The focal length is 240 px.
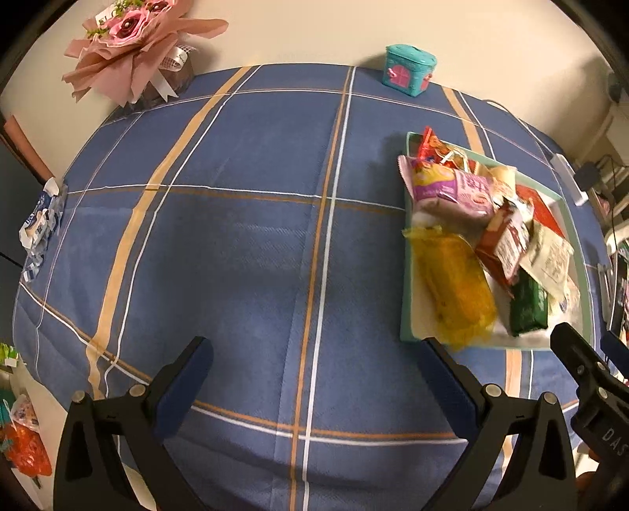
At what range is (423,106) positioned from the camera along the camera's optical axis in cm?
31.1

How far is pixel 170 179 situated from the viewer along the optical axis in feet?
0.847

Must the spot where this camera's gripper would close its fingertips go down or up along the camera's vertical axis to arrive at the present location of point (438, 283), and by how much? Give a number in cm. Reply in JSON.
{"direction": "up", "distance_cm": 2.4}

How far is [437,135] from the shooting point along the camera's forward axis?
0.279 metres

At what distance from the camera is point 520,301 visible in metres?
0.172

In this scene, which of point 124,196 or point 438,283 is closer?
point 438,283

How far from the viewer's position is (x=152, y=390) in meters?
0.061

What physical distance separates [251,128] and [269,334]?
269mm

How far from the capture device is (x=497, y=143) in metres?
0.284

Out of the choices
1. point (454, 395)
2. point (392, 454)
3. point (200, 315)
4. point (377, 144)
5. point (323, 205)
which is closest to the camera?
point (454, 395)

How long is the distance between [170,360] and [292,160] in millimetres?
247

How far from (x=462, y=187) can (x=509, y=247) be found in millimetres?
68

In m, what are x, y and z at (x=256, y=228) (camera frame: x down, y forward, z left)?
(-0.040, 0.227, 0.055)

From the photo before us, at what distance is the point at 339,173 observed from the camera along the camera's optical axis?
0.823 feet

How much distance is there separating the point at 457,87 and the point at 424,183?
439mm

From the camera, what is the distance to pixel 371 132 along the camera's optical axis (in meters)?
0.276

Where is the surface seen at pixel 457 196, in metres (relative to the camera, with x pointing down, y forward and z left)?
(-0.064, 0.177, -0.126)

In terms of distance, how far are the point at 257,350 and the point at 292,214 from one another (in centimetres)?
13.1

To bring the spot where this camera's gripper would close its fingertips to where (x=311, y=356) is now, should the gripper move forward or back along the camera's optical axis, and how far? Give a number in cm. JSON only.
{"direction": "forward", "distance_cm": 5.4}

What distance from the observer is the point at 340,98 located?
0.310 metres

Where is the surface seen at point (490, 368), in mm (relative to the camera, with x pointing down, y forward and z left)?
(94, 171, -170)

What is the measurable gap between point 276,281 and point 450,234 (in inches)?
6.04

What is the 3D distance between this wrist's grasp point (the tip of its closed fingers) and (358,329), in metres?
0.073

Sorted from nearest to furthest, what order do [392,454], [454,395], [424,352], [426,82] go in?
1. [454,395]
2. [424,352]
3. [392,454]
4. [426,82]

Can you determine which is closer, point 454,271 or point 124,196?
point 454,271

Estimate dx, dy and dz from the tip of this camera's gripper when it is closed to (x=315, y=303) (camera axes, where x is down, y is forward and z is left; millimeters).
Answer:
(-7, 70, -2)

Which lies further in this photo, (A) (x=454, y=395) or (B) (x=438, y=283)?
(B) (x=438, y=283)
